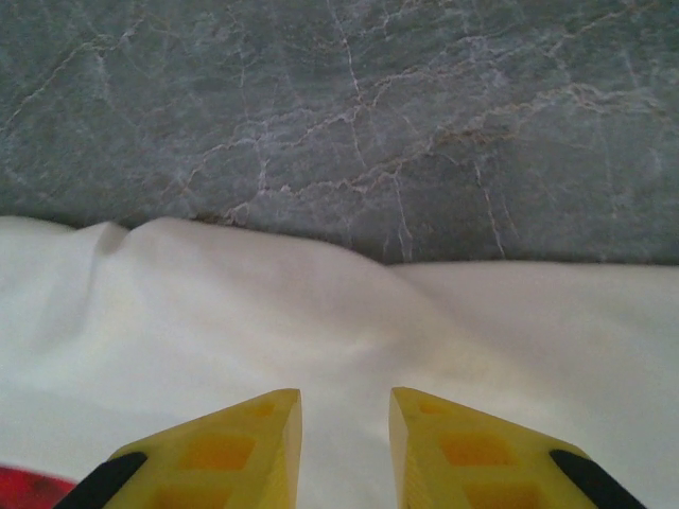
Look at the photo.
(1) how much up/down does the arm need to go, in the tool frame, to face the red graphic straight on
Measure in cm.
Solution: 7.7 cm down
(2) Looking down the gripper's axis, how far ahead of the tips is the red graphic? Measure in cm.
Solution: 3.2 cm
(3) I'm aiming for the red graphic: left or right from here?
Solution: left
(4) how far is the cloth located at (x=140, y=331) away from the gripper tips
Measure in cm.
Solution: 7.8 cm
